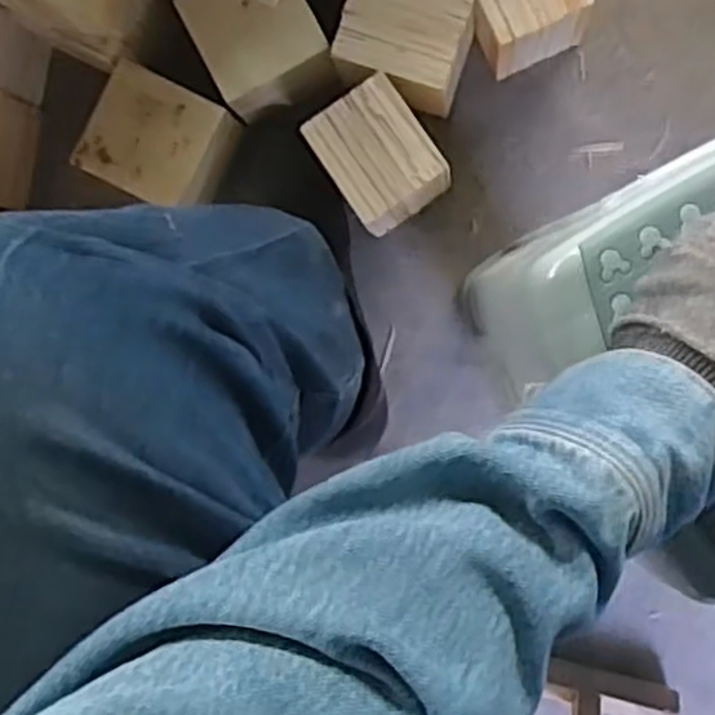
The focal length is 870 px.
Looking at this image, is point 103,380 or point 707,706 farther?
point 707,706

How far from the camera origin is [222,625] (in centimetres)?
26.3

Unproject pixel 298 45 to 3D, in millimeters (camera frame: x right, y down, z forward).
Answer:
(-47, -254, 702)

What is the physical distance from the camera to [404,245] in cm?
76.8

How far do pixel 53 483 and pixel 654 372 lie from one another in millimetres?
233

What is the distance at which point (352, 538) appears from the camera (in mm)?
288

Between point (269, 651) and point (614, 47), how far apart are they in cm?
64.0

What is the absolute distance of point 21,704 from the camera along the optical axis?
269 millimetres

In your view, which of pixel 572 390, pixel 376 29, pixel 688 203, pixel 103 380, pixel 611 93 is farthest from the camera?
pixel 611 93

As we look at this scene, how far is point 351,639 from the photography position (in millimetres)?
260

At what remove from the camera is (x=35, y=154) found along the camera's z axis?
0.826 meters

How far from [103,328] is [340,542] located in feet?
0.349

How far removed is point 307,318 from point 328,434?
85 mm

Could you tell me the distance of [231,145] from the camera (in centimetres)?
75.5

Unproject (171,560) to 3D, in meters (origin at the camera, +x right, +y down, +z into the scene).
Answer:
(-0.061, 0.067, 0.296)

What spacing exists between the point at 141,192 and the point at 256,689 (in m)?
0.547

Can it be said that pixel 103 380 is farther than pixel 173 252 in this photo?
No

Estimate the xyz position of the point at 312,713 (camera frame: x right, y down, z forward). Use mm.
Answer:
(-12, 102, 255)

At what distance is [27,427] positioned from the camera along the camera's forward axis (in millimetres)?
268

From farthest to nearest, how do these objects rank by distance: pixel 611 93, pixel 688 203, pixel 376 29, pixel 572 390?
pixel 611 93 → pixel 376 29 → pixel 688 203 → pixel 572 390

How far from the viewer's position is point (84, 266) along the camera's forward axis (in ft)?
1.029

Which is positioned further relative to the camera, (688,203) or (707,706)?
(707,706)

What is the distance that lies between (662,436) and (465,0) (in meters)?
0.455
